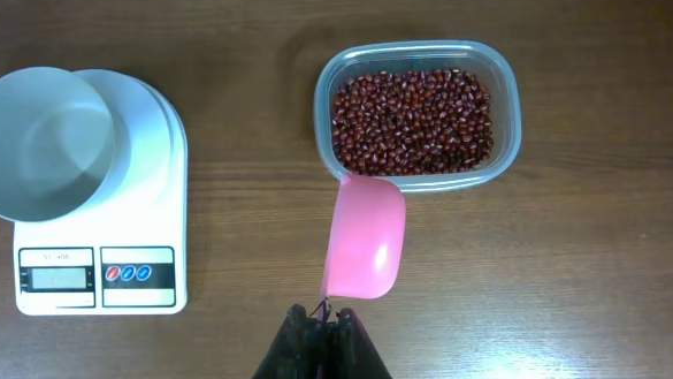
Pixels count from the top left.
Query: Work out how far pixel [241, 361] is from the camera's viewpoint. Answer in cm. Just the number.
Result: 34.6
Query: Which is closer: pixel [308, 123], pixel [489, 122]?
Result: pixel [489, 122]
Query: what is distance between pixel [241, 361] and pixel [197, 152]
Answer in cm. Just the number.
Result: 20.3
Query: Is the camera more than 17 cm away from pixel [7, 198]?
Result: Yes.
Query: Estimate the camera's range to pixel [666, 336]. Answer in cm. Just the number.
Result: 35.6
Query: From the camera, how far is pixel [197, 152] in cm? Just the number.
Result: 36.4
